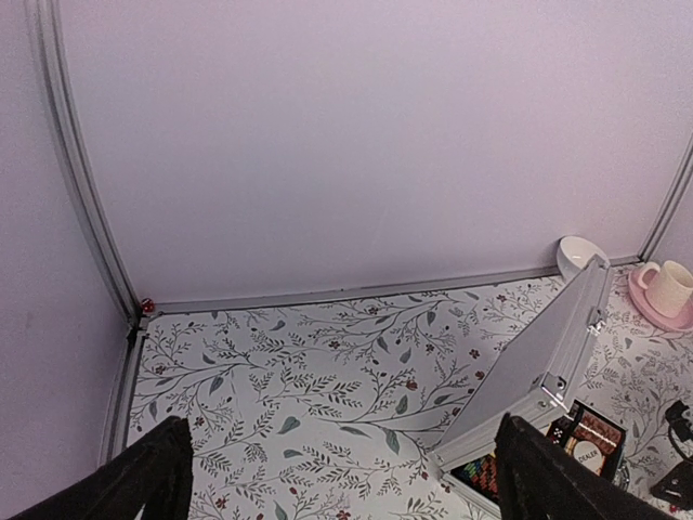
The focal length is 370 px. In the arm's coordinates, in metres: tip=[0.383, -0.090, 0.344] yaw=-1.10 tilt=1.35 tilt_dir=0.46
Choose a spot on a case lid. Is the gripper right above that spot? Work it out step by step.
Case lid: pixel (533, 381)
Going straight down, the gripper lands: below the image
Offset right in the image ≈ 0.146 m
Offset up in the image ≈ 0.088 m
Image right, in the arm's axes = (cos(yaw), sin(yaw)) = (cos(-1.10), sin(-1.10)) = (0.454, -0.891)
Image up, in the arm's axes = (-sin(yaw), cos(yaw)) = (0.891, 0.454)
Move = offset right × image right + offset up × image up = 0.146 × (0.454, -0.891) + 0.088 × (0.891, 0.454) = (0.145, -0.090) m
New position = tip + move = (0.383, -0.090) + (0.145, -0.090) = (0.528, -0.180) m
Distance to move = √(0.145² + (-0.090)²) = 0.171 m
Lined up (within 0.02 m)? 0.171 ≥ 0.02, so no
